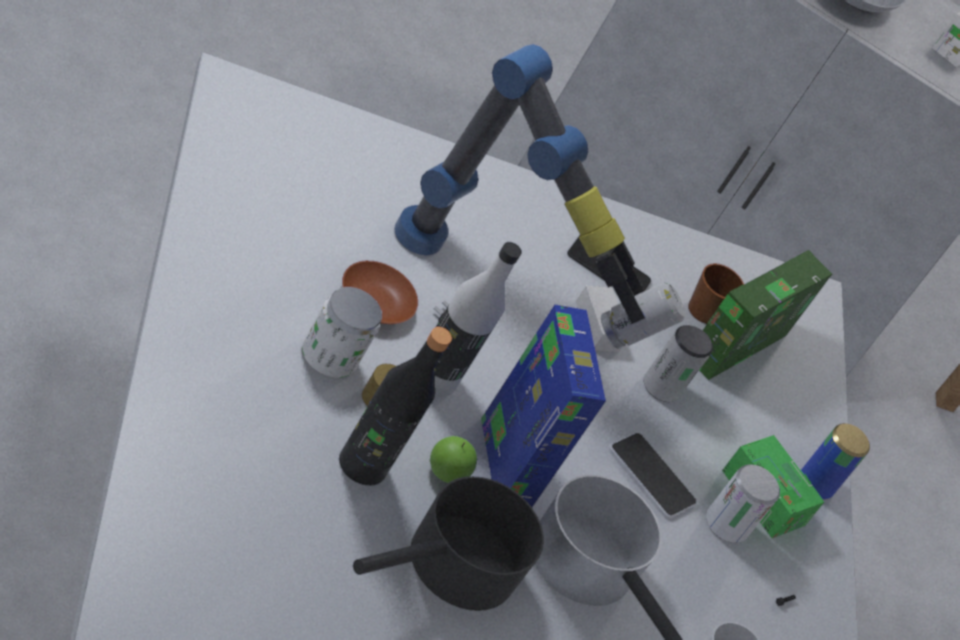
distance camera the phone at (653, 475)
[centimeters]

Estimated at 400 centimeters.

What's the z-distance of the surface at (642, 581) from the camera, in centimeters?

Somewhere near 373 centimeters.

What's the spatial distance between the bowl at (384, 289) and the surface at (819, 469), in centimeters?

They're about 74 centimeters apart.

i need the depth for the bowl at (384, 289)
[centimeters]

Roughly 404 centimeters from the viewpoint.

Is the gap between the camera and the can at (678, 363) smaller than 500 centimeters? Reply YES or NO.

YES

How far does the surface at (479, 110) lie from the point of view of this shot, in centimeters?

Maybe 394 centimeters.

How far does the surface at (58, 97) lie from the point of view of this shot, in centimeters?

Depth: 529 centimeters.

